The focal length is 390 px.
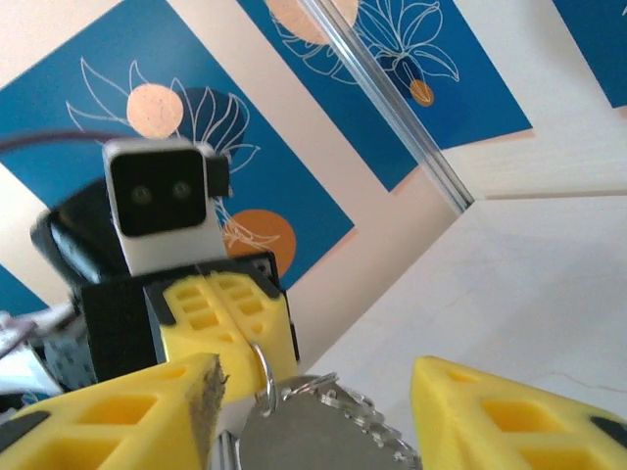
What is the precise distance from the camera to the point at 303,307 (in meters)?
0.820

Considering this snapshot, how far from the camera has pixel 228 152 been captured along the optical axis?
0.762 meters

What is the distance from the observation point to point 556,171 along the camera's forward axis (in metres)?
0.631

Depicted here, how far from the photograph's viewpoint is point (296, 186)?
802mm

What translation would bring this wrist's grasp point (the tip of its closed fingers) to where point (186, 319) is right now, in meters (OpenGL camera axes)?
(-0.049, 0.002, -0.051)

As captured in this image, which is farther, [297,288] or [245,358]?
[297,288]

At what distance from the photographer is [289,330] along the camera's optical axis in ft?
0.508

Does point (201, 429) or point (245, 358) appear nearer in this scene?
point (201, 429)

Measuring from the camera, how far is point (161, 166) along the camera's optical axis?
0.579 ft

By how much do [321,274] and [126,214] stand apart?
26.13 inches

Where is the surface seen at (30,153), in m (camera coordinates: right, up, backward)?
(-0.495, 0.144, -0.672)

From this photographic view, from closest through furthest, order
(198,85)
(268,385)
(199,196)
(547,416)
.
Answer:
1. (547,416)
2. (268,385)
3. (199,196)
4. (198,85)

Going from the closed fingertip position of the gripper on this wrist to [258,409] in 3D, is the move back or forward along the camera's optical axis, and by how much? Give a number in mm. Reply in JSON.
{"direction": "forward", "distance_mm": 35}

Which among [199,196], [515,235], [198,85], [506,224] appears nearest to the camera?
[199,196]

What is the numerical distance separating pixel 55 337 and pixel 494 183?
77.7 cm

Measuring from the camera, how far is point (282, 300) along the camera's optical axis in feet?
0.529

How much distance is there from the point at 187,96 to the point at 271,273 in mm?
625

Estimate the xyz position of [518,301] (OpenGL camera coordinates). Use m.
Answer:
(0.283, -0.090, -0.522)

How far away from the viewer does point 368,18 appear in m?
0.719

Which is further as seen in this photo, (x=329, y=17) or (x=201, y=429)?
(x=329, y=17)

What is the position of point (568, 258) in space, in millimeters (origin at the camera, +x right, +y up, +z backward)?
(350, -33, -519)

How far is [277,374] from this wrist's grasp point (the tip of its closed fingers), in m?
0.048

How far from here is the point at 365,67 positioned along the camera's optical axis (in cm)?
80.0

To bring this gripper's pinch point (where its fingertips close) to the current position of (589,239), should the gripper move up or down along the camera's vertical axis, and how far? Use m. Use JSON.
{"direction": "up", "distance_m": 0.028}

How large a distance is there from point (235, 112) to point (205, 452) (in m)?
0.749

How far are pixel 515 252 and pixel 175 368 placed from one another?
0.635m

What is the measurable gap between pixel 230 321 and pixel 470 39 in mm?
611
